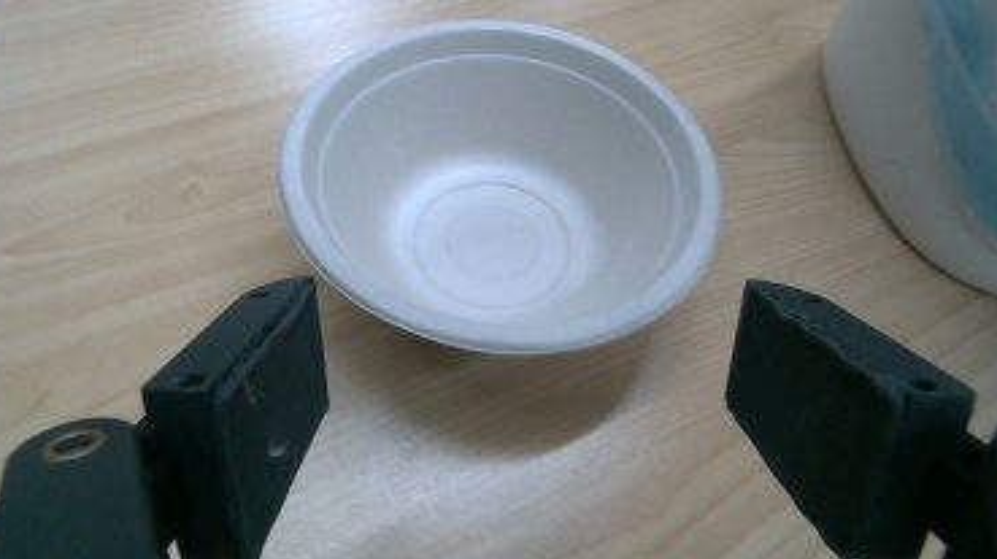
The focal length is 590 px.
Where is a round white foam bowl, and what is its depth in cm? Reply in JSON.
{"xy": [501, 171], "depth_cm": 22.9}
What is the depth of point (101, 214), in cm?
20.8
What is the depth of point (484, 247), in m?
0.213
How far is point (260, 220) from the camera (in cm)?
21.2
